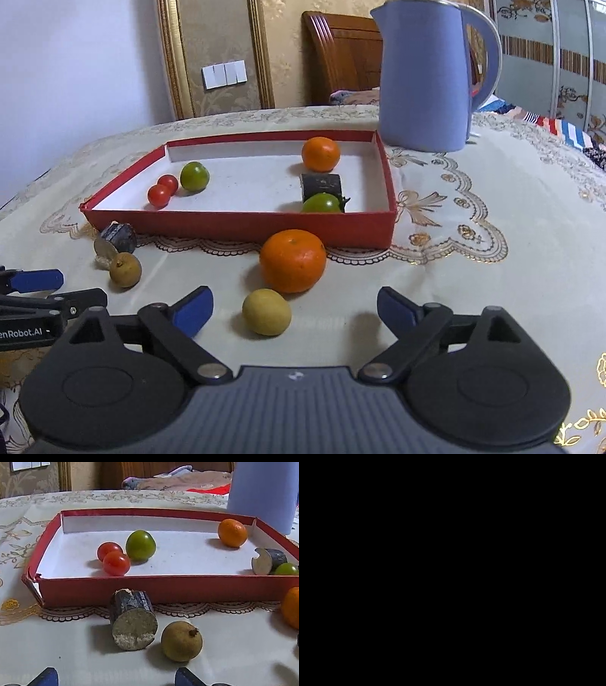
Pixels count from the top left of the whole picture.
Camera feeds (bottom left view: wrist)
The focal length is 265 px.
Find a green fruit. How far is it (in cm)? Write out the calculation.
Pixel: (141, 545)
Edge pixels: (132, 532), (148, 559)
Span in the image = sqrt((148 - 132)^2 + (559 - 532)^2) = 31 px
Real span: about 3.6 cm
Distance from the camera = focal length * real span / span in the image = 265 * 3.6 / 31 = 30.8 cm
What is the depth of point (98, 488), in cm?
126.0
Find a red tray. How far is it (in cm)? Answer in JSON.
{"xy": [176, 588], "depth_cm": 22.2}
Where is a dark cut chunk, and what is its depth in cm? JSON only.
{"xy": [269, 560], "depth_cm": 26.0}
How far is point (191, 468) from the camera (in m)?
1.558
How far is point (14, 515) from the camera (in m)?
0.477
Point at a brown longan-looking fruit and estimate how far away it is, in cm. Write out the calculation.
Pixel: (181, 641)
Edge pixels: (161, 641), (203, 641)
Span in the image = 203 - 161 = 42 px
Real span: about 2.9 cm
Distance from the camera = focal length * real span / span in the image = 265 * 2.9 / 42 = 18.3 cm
